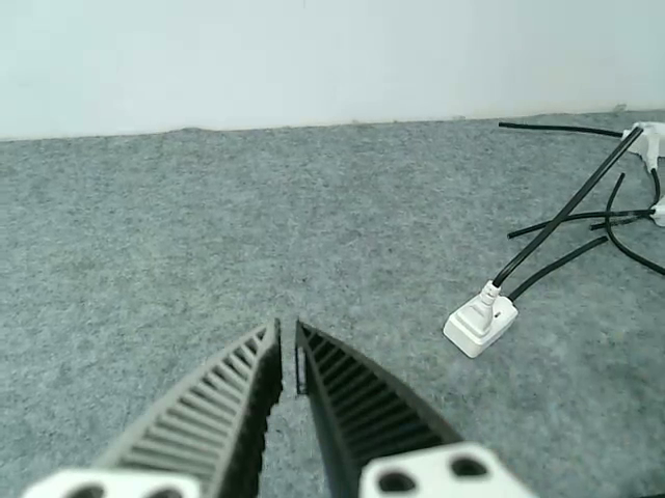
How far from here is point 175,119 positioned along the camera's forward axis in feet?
1.692

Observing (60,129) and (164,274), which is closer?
(164,274)

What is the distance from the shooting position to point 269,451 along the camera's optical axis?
288 millimetres

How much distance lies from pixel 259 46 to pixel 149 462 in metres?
0.461

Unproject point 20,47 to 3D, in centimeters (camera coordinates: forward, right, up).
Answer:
(44.2, -29.3, 19.1)

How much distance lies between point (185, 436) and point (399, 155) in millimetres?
449

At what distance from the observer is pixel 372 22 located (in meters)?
0.467

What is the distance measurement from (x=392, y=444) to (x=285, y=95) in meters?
0.478

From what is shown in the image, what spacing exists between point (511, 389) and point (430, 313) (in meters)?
0.077

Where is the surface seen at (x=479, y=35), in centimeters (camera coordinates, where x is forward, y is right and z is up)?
(48.8, 15.5, 22.1)

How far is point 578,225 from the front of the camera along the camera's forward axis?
0.429 metres

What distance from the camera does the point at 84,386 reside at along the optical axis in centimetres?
31.5

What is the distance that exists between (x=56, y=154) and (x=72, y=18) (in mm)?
137

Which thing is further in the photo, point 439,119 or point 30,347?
point 439,119

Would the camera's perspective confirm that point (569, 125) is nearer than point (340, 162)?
No

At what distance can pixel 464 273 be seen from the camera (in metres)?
0.389

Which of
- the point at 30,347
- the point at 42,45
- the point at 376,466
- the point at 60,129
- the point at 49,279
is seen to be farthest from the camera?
the point at 60,129

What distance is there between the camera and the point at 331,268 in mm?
390

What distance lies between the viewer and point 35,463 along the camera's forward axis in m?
0.281

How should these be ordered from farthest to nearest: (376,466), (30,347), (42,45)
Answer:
1. (42,45)
2. (30,347)
3. (376,466)

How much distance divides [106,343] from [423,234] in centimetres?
27.0

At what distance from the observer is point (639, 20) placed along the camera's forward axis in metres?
0.488

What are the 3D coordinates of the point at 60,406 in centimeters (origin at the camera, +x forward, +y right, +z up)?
(30.5, -17.5, -10.2)
